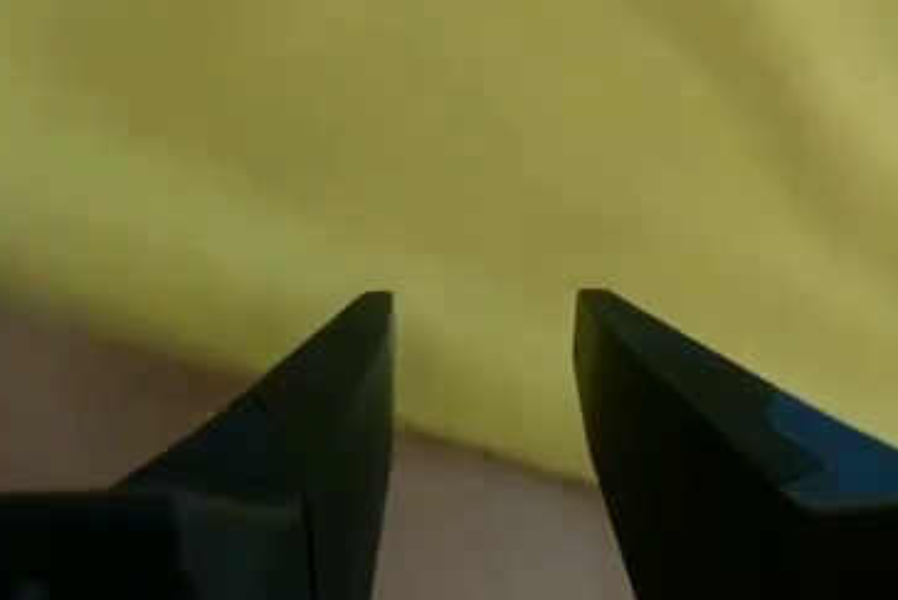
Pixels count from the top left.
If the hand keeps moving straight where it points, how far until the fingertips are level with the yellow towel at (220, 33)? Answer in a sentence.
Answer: Measured along the approach axis, the fingertips are short of the yellow towel at (220, 33) by 3.8 cm.
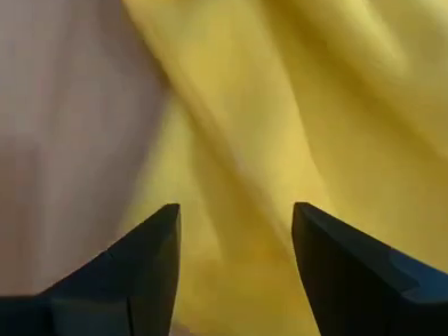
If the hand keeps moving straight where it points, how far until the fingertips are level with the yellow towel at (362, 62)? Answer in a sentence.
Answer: Measured along the approach axis, the fingertips are short of the yellow towel at (362, 62) by 6.3 cm.
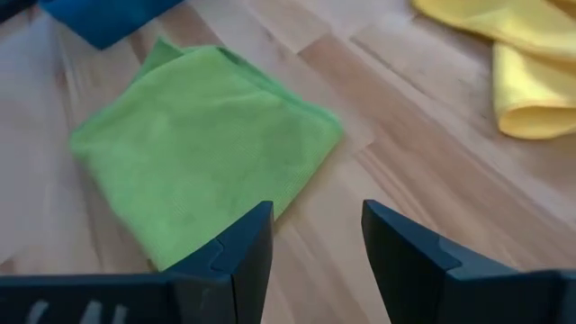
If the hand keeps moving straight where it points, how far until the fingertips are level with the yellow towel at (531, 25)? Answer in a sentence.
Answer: Measured along the approach axis, the fingertips are short of the yellow towel at (531, 25) by 12.4 cm.
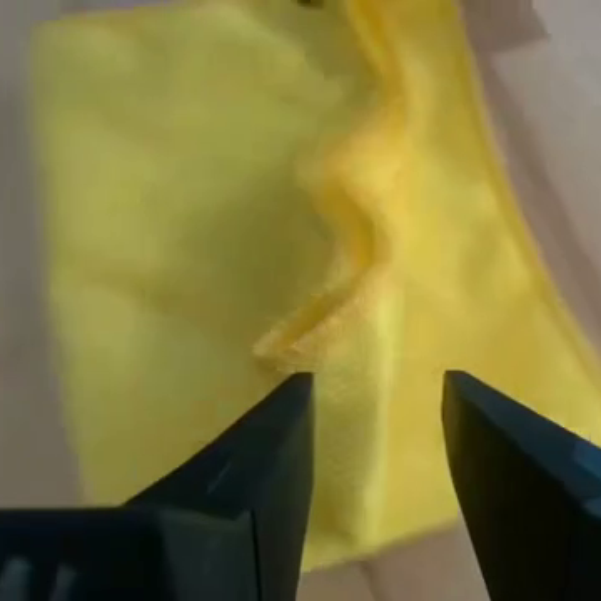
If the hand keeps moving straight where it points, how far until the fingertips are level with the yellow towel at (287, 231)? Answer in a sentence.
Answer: Measured along the approach axis, the fingertips are short of the yellow towel at (287, 231) by 9.1 cm.
